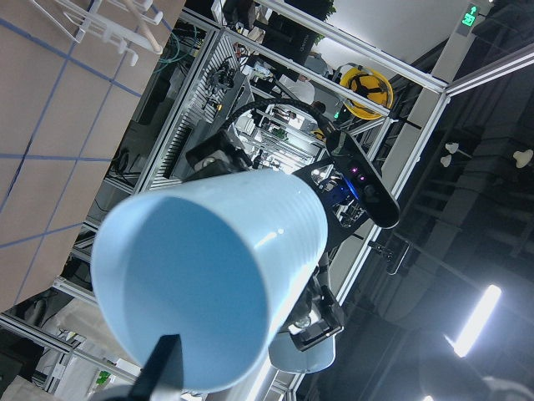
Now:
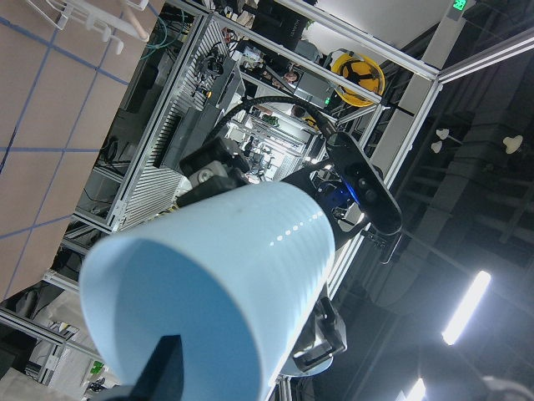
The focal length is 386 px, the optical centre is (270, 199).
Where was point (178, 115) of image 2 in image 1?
[189, 127]
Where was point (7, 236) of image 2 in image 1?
[20, 242]
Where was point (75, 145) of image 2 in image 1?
[88, 154]
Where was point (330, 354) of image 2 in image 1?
moved
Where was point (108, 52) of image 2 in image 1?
[122, 64]
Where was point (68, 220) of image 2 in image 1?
[78, 228]
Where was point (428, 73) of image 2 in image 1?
[436, 86]
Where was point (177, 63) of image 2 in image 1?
[188, 76]
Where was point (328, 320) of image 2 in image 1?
moved
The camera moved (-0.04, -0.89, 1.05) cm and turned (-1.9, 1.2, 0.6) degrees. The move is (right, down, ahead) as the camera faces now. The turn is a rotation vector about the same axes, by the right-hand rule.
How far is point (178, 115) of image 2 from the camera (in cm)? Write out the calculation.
In image 1: (189, 127)
Lens distortion: small
With the camera's turn undone = (189, 127) rotated by (1.9, -1.2, -0.6) degrees = (179, 114)
Disparity in x = 179 − 178 = 1 px, too small to triangulate
Depth by eye ≈ 209.3 cm
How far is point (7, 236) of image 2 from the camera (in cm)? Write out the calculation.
In image 1: (20, 242)
Lens distortion: small
With the camera's turn undone = (20, 242) rotated by (1.9, -1.2, -0.6) degrees = (10, 232)
Disparity in y = 232 − 236 = -4 px, too small to triangulate
Depth by eye ≈ 100.3 cm
